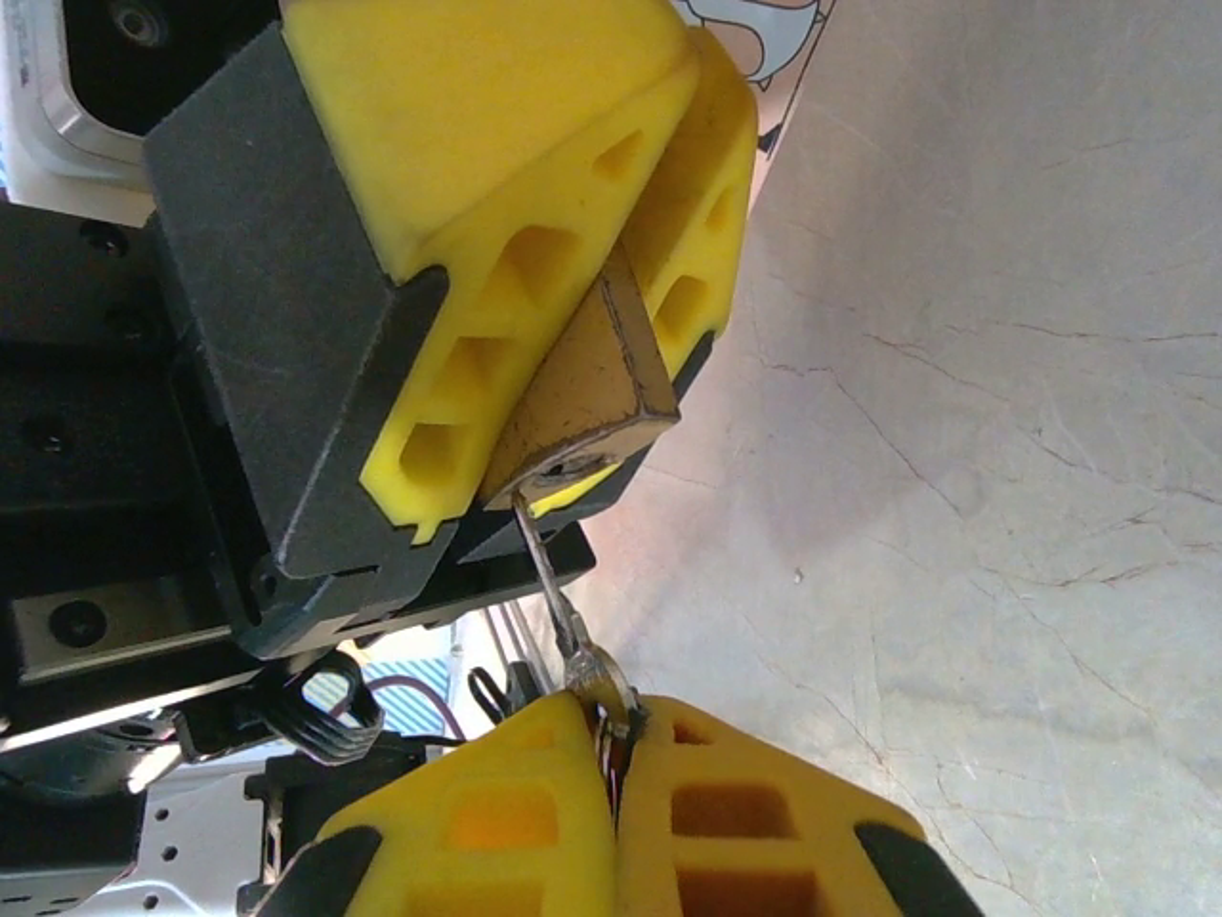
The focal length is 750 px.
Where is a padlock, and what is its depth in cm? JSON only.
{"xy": [594, 383], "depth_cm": 8.5}
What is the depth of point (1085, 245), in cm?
14.1
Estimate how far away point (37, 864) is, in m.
0.17
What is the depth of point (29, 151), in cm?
12.2
